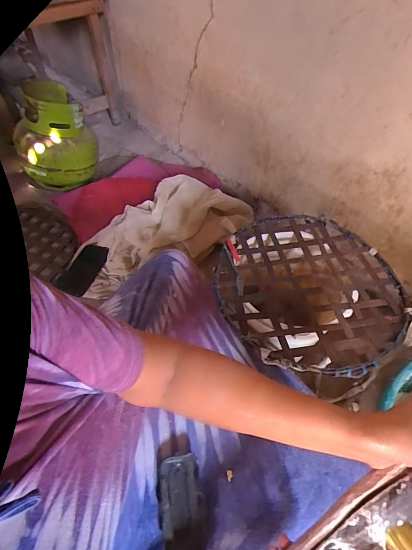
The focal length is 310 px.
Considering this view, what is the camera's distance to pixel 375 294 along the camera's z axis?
0.582 m

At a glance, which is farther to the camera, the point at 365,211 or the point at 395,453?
the point at 365,211

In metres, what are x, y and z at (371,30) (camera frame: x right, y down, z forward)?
(0.306, -0.454, 0.583)

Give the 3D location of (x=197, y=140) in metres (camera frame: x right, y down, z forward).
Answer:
(-0.032, -0.515, 1.201)

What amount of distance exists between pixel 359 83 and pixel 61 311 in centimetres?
71.5

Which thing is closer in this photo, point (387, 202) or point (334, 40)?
point (334, 40)

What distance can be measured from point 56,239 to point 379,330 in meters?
0.967

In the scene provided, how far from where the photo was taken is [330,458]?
0.444 meters

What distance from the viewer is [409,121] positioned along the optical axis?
0.603 metres

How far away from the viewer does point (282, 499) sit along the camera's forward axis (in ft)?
1.364

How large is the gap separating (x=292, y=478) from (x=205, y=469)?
120mm

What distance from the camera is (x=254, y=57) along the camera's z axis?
785mm

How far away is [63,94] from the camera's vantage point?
3.756 feet

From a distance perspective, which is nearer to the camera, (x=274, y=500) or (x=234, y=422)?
(x=234, y=422)

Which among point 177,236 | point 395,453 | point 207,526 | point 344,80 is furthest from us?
point 177,236

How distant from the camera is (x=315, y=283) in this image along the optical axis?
0.597m

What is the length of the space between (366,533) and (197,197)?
2.972 ft

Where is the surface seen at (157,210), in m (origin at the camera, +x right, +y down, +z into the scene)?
(-0.156, -0.207, 1.003)

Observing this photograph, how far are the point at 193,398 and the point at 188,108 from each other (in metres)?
1.114

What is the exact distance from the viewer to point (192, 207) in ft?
3.316

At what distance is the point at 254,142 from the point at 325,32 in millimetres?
345

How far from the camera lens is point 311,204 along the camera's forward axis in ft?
2.924

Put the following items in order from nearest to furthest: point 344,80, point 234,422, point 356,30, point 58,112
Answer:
point 234,422, point 356,30, point 344,80, point 58,112
